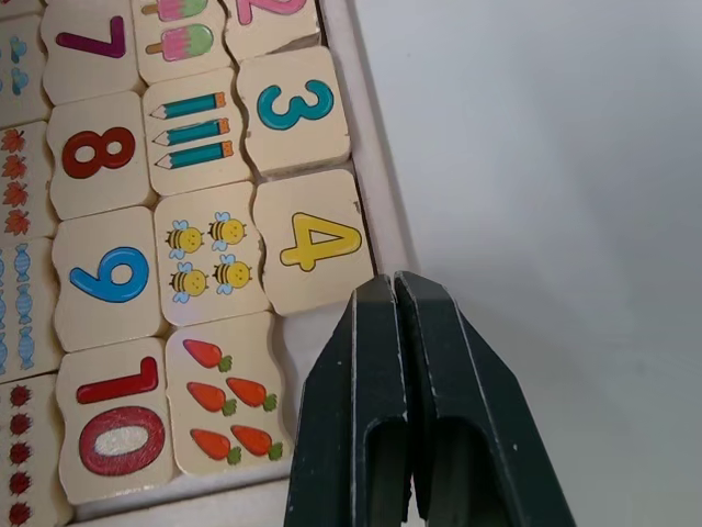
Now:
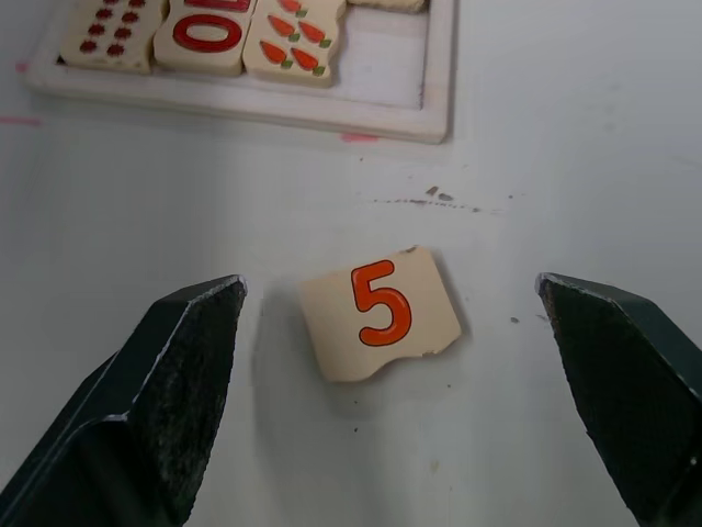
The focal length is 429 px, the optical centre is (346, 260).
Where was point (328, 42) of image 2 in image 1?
[273, 398]
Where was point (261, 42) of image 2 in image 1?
[192, 431]
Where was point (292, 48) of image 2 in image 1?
[232, 427]
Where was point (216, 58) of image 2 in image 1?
[146, 478]
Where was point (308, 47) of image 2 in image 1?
[252, 417]
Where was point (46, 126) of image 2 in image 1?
out of view
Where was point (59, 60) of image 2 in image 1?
out of view
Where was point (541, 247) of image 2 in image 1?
out of view
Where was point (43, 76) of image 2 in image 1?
out of view
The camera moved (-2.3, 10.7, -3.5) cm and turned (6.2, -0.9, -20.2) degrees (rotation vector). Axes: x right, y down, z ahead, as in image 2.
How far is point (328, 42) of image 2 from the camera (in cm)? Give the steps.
Same point in image 1: (273, 398)
Lens distortion: small
With the camera's turn undone = (273, 398) rotated by (-6.2, 0.9, 20.2) degrees = (224, 415)
Shift in y = 415 − 42 = 373 px
Pixels from centre = 415 − 260 = 155 px
Depth = (focal length × move down − pixels from centre × move ahead) ÷ shift = (429 × 10.7 − 155 × (-3.5)) ÷ 373 = (4590.3 − (-542.5)) ÷ 373 = 5132.8 ÷ 373 = 13.8 cm
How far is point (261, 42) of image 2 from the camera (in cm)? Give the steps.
Same point in image 1: (192, 431)
Lens distortion: small
With the camera's turn undone = (192, 431) rotated by (-6.2, 0.9, 20.2) degrees = (134, 419)
Shift in y = 419 − 42 = 377 px
Pixels from centre = 419 − 260 = 159 px
Depth = (focal length × move down − pixels from centre × move ahead) ÷ shift = (429 × 10.7 − 159 × (-3.5)) ÷ 377 = (4590.3 − (-556.5)) ÷ 377 = 5146.8 ÷ 377 = 13.7 cm
